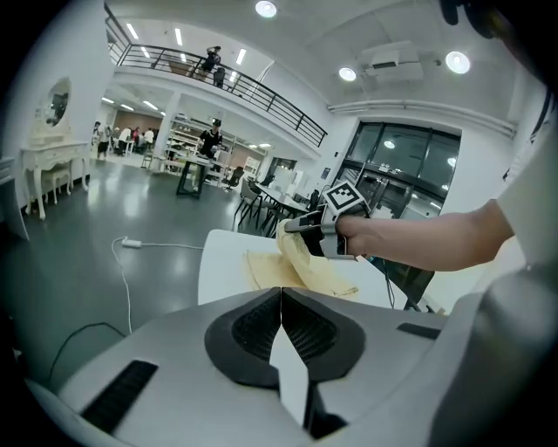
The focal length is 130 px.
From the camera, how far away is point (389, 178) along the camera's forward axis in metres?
3.15

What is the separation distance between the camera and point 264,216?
11.074 feet

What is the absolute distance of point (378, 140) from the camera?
349.1 centimetres

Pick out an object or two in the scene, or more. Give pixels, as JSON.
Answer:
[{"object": "pants", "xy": [301, 271]}]

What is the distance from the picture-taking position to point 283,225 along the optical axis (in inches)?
13.59

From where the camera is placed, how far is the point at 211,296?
0.26 m

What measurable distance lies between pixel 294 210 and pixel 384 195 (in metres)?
3.11

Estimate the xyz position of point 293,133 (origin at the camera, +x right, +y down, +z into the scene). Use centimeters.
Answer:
(47.4, -324.1, 422.0)

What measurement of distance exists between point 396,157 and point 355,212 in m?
4.91

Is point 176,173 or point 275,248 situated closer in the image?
point 275,248

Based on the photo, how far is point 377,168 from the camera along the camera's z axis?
3.39 m

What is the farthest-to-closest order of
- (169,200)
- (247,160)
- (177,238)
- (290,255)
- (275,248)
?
1. (247,160)
2. (169,200)
3. (177,238)
4. (275,248)
5. (290,255)

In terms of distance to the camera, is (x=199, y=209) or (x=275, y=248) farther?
(x=199, y=209)

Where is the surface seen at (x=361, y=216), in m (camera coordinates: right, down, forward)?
(0.171, -0.015, 0.253)

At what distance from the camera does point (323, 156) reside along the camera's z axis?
4988mm

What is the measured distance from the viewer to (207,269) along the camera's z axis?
32.0 centimetres

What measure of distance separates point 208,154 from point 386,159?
519.8cm

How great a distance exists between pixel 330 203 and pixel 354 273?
605 millimetres
